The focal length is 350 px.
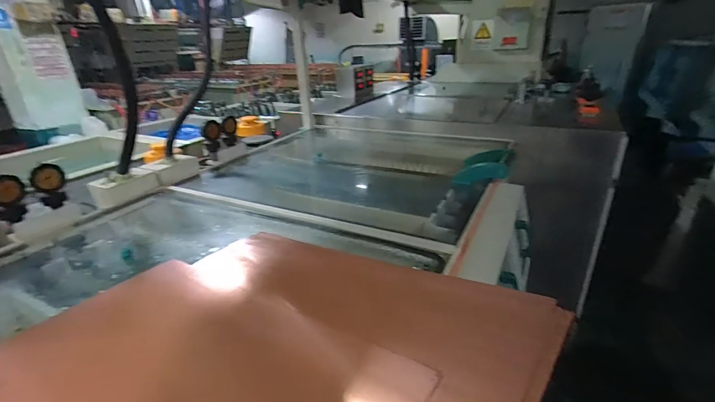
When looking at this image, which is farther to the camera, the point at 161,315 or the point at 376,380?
the point at 161,315

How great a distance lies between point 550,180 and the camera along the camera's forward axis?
64.55 inches

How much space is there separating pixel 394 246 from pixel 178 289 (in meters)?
0.422

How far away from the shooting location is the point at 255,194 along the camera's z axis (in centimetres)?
117.4

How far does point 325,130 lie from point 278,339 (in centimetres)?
146.6

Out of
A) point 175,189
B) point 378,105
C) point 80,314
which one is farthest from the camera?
point 378,105

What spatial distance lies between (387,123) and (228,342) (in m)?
1.448

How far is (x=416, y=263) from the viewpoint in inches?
27.78

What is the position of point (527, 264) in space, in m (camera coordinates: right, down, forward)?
(0.648, 0.244, 1.355)

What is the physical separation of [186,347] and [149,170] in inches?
32.53

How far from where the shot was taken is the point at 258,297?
54.3cm

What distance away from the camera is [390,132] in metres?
1.718

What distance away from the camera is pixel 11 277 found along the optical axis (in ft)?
2.624

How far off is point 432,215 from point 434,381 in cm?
63.5

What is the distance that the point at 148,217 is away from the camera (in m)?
1.102

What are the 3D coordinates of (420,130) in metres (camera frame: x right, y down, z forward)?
(0.303, -0.340, 1.711)

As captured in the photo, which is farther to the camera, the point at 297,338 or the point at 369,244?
the point at 369,244

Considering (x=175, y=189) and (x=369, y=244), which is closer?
(x=369, y=244)

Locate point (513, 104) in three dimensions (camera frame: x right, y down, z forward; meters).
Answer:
(0.855, -0.525, 1.940)

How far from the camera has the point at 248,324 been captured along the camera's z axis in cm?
50.2

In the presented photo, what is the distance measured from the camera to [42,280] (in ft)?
2.656

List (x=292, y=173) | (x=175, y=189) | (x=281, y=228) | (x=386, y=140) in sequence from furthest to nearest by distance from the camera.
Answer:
(x=386, y=140)
(x=292, y=173)
(x=175, y=189)
(x=281, y=228)

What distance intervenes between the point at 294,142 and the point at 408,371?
1.410m
